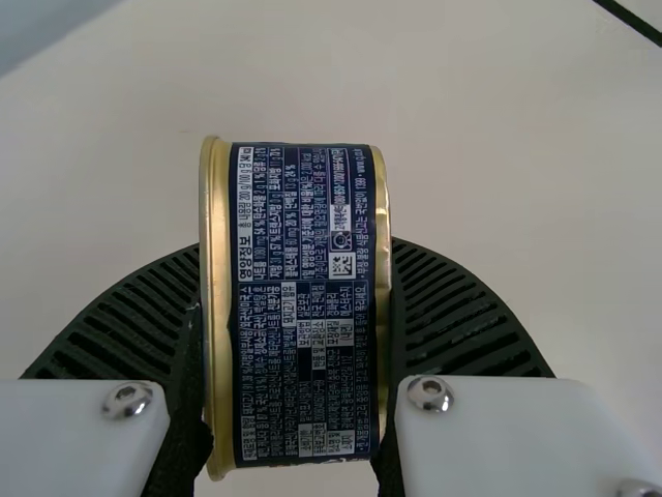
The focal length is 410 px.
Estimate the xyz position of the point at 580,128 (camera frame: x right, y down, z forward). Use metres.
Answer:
(0.242, -0.110, 0.388)

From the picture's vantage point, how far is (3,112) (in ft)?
1.100

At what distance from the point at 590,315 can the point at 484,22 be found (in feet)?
0.997

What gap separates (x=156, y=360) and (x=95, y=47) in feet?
1.280

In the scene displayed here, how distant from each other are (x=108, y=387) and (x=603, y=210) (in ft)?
1.381

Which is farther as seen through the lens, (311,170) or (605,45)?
(605,45)

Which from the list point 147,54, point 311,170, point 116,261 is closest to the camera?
point 311,170

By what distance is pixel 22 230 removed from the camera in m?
0.307

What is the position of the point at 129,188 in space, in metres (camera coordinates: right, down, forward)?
(-0.164, -0.043, 0.326)

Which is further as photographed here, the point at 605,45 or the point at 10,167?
the point at 605,45

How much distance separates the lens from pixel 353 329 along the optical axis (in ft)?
0.340

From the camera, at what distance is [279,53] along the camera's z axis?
382mm

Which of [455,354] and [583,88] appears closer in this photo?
[455,354]

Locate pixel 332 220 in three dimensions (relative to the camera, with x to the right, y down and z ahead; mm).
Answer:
(0, -6, 104)

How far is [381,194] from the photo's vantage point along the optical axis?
10.6 cm

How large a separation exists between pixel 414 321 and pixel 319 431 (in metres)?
0.039

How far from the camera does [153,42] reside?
0.372 metres

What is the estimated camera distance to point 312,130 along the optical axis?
1.180ft

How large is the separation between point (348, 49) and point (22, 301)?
0.349 m

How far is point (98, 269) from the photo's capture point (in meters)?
0.304

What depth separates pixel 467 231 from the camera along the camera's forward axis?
0.345 m

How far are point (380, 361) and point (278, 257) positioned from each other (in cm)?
3.8

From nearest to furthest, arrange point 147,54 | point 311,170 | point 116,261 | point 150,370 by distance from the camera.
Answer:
point 150,370
point 311,170
point 116,261
point 147,54
